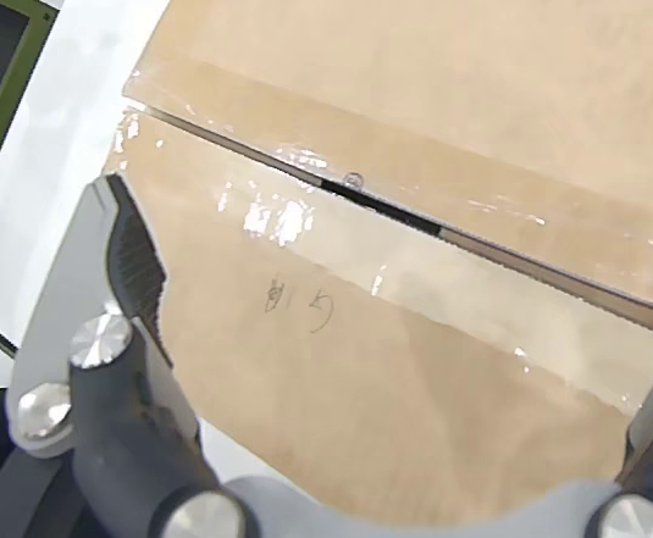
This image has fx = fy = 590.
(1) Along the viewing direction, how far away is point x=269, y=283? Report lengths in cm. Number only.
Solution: 28.5
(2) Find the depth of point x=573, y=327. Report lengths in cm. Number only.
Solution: 21.4
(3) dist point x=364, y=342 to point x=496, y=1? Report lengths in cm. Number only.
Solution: 15.6
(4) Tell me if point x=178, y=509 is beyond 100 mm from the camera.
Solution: No.
